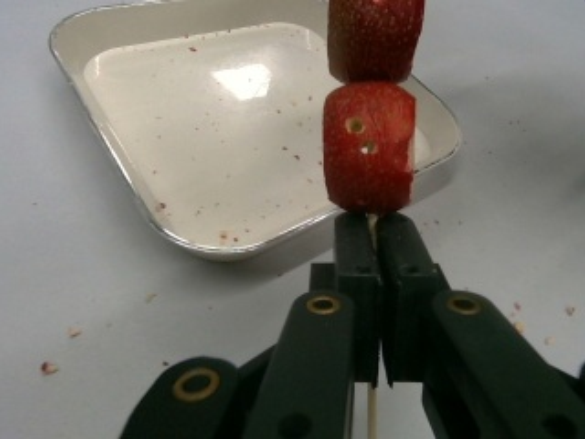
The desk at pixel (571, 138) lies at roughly 23.1 cm from the camera.
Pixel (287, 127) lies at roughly 19.0 cm from the camera.
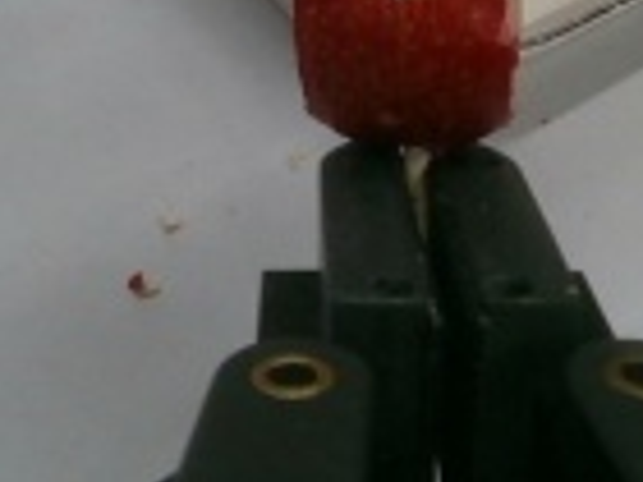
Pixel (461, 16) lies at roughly 8.4 cm from the camera.
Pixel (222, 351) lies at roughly 13.8 cm from the camera.
